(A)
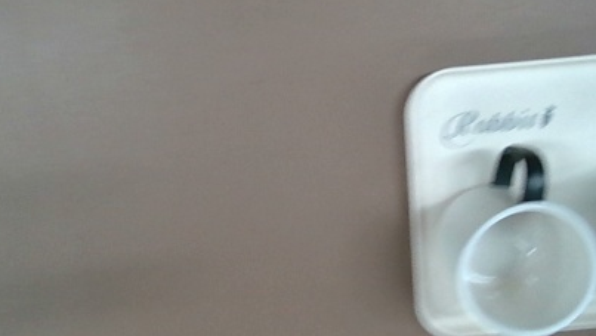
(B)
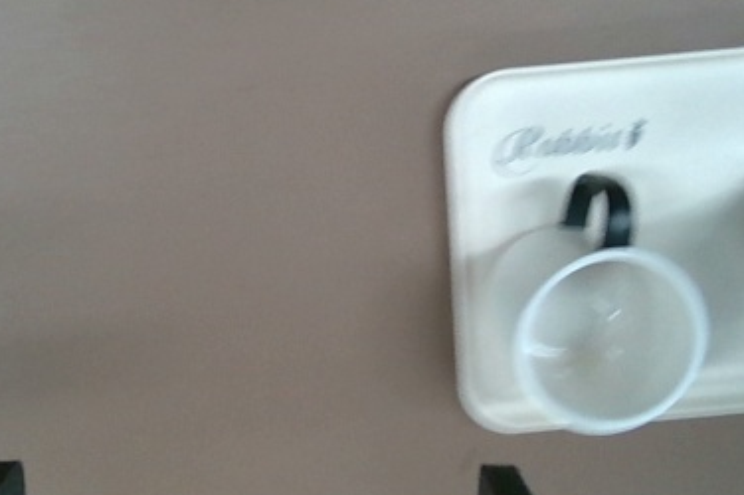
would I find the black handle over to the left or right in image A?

right

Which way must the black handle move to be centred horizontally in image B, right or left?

left

